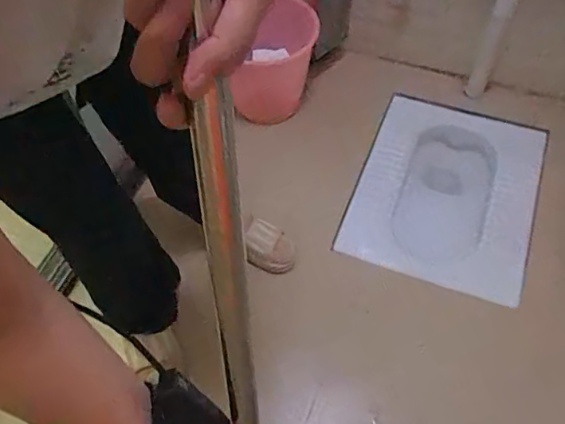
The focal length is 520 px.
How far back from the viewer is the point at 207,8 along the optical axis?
0.24 metres

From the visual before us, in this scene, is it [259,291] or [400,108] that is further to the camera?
[400,108]

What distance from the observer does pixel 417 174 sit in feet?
5.05

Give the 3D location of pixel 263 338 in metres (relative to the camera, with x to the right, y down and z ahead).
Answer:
(-0.043, 0.282, 1.168)

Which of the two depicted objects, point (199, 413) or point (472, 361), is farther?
point (472, 361)

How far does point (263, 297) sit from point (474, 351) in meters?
0.55

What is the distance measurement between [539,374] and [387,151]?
2.249 ft

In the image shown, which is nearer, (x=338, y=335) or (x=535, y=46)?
(x=338, y=335)

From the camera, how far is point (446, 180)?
150.8 centimetres

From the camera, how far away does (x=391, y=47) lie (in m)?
1.69

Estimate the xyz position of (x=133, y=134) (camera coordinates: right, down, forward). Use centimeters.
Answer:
(-31.1, -16.2, 108.1)

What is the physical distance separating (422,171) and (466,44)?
37.8cm

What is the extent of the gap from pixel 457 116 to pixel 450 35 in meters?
0.23

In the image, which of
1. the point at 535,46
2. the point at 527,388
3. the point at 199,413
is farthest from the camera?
the point at 535,46

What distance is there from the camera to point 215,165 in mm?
291

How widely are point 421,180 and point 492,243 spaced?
11.56 inches

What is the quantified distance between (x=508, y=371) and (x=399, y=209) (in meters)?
0.47

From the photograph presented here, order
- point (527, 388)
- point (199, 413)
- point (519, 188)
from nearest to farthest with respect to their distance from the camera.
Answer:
point (199, 413) → point (527, 388) → point (519, 188)

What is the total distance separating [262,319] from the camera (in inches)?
47.01

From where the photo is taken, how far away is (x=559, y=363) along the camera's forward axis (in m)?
1.21

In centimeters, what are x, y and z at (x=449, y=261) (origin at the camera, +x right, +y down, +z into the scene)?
(41.7, 12.5, 133.0)

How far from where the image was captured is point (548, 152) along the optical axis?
60.22 inches

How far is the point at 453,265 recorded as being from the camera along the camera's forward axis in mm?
1312
